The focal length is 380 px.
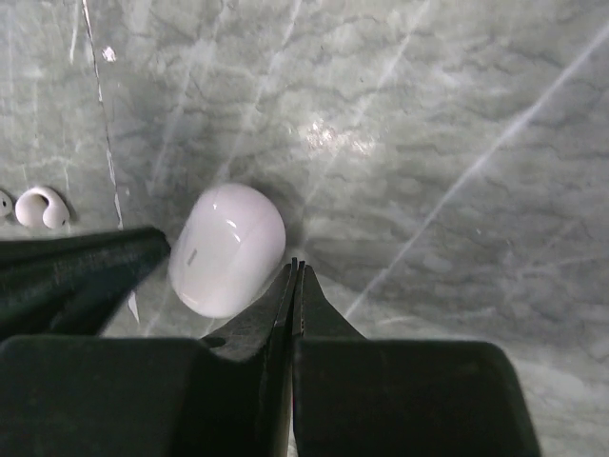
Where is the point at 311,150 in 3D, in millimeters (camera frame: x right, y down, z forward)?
(0, -27, 135)

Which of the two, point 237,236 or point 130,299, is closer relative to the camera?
point 237,236

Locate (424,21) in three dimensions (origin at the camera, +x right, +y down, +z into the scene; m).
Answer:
(0.032, -0.058, 0.104)

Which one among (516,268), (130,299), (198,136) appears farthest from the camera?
(130,299)

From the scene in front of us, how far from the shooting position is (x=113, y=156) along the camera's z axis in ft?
0.568

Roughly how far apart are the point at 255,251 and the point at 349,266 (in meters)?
0.038

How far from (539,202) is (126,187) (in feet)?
0.566

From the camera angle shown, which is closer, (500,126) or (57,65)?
(500,126)

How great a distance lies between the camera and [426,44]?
0.107 metres

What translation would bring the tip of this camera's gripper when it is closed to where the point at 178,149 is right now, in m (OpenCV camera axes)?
(-0.051, -0.051, 0.008)

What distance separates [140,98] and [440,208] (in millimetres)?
126

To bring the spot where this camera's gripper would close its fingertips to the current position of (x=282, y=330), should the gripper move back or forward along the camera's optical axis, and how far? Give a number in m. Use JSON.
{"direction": "back", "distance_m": 0.067}

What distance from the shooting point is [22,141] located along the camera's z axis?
19.3 centimetres

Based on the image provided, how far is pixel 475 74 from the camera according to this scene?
10.5 centimetres

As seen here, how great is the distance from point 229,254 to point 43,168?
13.2 cm

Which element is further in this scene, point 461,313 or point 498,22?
point 461,313

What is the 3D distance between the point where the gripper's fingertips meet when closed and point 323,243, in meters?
0.015

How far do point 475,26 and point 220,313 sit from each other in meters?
0.135

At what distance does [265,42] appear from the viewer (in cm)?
12.4

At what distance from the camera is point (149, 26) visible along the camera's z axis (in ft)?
0.448

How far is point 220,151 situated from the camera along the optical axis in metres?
0.150

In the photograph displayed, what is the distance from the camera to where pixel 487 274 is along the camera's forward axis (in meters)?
0.130

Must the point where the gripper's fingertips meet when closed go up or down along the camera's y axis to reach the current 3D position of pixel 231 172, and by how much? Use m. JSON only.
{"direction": "up", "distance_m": 0.040}

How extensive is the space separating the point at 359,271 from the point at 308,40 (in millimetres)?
86

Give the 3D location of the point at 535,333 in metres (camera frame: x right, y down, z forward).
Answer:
(0.081, 0.039, 0.133)

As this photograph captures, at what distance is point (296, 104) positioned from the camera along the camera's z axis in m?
0.129

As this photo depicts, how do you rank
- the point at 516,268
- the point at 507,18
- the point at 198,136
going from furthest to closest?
1. the point at 198,136
2. the point at 516,268
3. the point at 507,18
